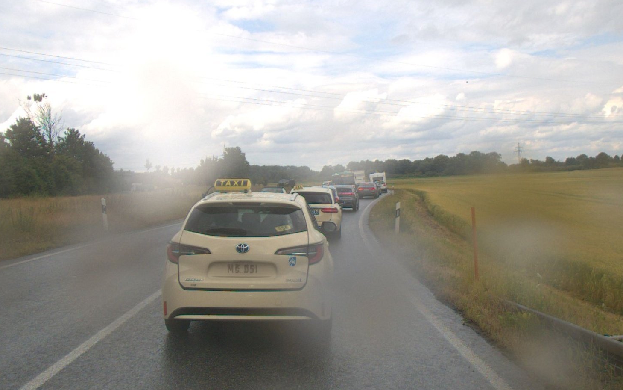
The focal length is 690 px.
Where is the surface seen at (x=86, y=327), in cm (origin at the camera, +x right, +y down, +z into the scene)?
(-246, 138, 751)

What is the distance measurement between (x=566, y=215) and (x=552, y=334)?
104ft

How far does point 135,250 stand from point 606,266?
10556 millimetres

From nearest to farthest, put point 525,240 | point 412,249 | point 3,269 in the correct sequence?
1. point 3,269
2. point 412,249
3. point 525,240

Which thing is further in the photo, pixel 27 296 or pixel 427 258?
pixel 427 258

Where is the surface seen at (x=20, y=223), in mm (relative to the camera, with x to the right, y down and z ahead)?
(-10988, 1003, 25920)

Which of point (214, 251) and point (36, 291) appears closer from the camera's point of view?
point (214, 251)

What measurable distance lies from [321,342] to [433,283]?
470 centimetres

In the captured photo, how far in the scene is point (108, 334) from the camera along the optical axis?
7163 millimetres

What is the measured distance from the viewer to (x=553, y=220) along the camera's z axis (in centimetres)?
3344

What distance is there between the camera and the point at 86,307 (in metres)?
8.74

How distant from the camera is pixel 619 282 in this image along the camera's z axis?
1392cm

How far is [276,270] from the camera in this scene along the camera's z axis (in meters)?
6.27

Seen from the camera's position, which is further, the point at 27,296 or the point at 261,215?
the point at 27,296

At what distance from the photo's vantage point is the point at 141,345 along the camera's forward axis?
20.7ft

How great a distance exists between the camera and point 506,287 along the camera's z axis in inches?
399

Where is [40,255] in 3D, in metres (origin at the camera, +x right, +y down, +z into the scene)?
(-5.98, 1.26, 15.14)

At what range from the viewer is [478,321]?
25.8 ft

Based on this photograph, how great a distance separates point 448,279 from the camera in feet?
35.4

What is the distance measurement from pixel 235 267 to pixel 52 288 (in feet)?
17.4

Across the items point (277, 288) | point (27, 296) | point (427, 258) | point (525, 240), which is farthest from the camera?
point (525, 240)

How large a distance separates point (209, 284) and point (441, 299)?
4.43 m

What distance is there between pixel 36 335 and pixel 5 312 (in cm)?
150
